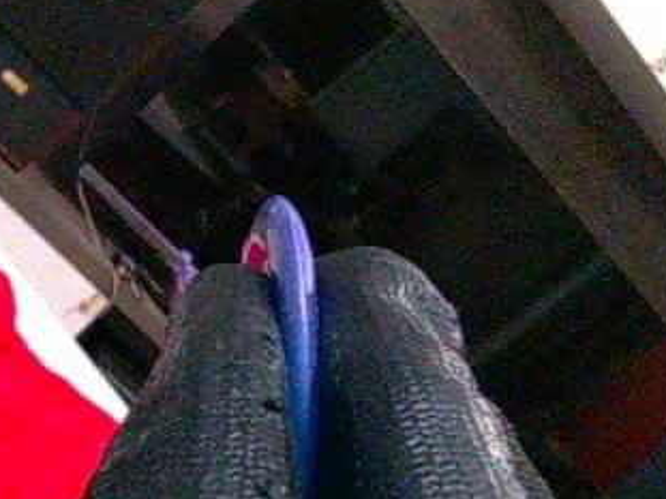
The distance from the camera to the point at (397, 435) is 6.6 cm.
